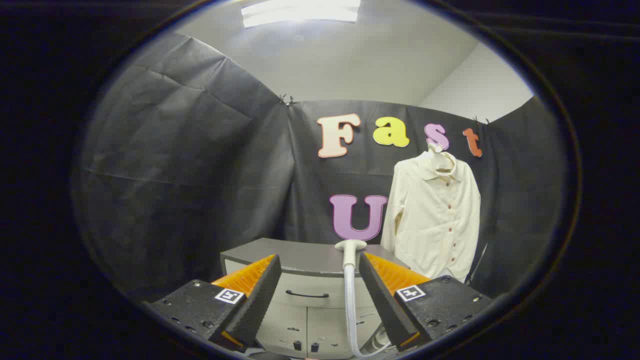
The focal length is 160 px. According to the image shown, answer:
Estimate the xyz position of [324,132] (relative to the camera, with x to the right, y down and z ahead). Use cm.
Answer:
(0.3, -38.1, 96.2)

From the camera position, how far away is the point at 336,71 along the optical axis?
1.78 metres

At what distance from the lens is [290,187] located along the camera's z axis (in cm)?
86.8

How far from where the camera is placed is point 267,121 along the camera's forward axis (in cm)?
81.8

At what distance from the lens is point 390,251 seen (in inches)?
19.96

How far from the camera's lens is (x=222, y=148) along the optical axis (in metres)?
0.52

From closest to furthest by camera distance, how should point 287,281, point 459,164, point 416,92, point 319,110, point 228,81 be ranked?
1. point 287,281
2. point 228,81
3. point 459,164
4. point 319,110
5. point 416,92

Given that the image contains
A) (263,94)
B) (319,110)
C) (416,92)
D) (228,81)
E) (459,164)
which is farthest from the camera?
(416,92)

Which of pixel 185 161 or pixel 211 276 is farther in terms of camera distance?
pixel 211 276

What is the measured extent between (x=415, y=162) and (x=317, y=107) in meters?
0.81

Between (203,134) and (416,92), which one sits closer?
(203,134)

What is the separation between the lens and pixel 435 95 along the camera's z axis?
1.84 metres

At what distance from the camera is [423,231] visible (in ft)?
1.55

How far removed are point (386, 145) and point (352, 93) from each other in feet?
6.45

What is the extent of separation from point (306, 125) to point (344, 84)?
1764 millimetres

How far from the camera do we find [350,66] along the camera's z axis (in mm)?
1671

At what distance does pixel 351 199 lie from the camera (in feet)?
2.90

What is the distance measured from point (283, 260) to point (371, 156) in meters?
0.77

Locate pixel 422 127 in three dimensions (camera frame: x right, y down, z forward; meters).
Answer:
(0.695, -0.474, 0.930)

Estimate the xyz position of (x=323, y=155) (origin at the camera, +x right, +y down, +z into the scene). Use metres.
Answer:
(0.000, -0.206, 0.938)

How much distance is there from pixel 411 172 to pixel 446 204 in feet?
0.67

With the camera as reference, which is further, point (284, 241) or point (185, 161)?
point (284, 241)

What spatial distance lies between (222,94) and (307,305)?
0.85 meters
